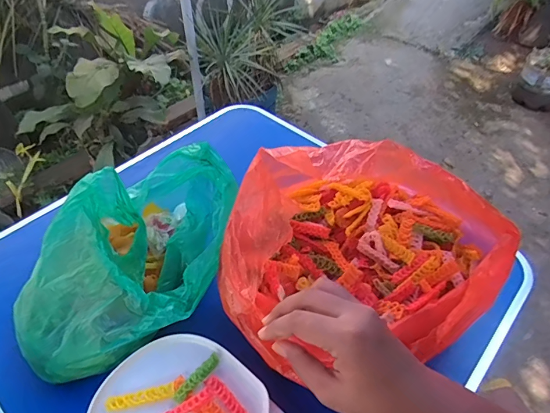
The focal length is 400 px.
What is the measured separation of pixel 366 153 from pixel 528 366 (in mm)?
1090

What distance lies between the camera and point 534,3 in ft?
6.605

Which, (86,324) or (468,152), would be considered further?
(468,152)

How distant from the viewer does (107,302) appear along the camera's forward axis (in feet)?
1.401

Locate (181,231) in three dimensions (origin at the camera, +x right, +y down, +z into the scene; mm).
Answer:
(-118, 32, 504)

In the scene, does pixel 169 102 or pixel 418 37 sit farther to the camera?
pixel 418 37

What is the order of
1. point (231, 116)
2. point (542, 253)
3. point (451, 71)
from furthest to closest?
1. point (451, 71)
2. point (542, 253)
3. point (231, 116)

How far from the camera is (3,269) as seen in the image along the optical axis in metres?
0.537

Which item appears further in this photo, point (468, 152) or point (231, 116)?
point (468, 152)

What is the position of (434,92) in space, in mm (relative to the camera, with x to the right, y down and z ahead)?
(846, -605, 2124)

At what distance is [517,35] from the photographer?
2220 millimetres

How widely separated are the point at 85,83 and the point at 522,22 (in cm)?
217.7

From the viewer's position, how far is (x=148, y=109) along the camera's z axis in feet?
4.780

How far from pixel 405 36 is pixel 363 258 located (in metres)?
2.481

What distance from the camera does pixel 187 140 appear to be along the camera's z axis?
34.56 inches

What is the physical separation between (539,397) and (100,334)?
3.845 feet

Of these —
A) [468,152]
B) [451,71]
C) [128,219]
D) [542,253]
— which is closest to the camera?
[128,219]

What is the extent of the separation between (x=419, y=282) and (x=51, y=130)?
1468 mm

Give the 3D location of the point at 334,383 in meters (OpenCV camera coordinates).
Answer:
(0.043, 0.129, 0.293)

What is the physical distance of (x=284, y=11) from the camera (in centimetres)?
255.0

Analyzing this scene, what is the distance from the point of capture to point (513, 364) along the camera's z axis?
3.676 feet

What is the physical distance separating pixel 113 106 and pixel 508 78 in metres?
2.071

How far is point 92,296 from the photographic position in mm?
437
